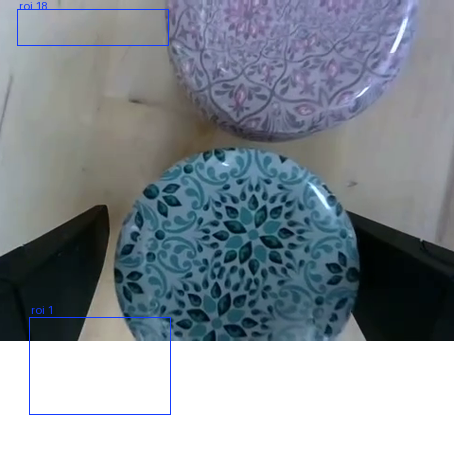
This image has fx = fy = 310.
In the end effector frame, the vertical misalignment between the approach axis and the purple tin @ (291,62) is 54 mm up.
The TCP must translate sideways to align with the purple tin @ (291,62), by 13 mm right.
